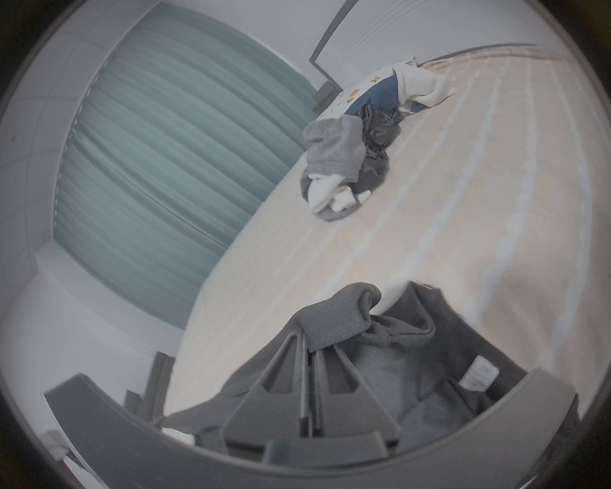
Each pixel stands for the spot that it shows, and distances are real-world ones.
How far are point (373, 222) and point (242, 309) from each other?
1.233 feet

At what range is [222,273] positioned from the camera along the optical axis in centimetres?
88.7

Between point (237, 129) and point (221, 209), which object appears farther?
point (221, 209)

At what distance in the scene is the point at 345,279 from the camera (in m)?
0.212

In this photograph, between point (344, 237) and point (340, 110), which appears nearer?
point (344, 237)

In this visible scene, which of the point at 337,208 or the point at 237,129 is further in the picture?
the point at 237,129

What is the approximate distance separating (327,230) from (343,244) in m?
0.064

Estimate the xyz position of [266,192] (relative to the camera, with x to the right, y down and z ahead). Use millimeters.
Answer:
(-354, -478, 1454)

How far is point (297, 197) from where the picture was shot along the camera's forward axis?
57.3 centimetres

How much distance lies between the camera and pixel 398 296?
14.7cm

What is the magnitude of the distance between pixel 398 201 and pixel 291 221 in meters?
0.315

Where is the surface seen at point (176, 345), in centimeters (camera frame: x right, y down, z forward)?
(-176.0, 138.3, 169.1)

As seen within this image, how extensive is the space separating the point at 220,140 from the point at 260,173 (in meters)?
0.451

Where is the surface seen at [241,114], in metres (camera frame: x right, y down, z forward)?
(-0.524, -1.074, 1.098)

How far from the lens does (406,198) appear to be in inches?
8.02

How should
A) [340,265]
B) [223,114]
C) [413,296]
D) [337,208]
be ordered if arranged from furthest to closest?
[223,114] → [337,208] → [340,265] → [413,296]

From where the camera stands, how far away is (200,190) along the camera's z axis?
50.53 inches

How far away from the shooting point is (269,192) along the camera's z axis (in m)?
1.461

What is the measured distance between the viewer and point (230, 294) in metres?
0.548

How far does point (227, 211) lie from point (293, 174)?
83.8 cm

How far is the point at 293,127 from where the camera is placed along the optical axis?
1257mm

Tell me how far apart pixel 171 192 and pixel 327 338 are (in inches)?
68.77

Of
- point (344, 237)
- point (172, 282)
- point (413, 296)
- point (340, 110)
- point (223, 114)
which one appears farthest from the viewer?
point (172, 282)
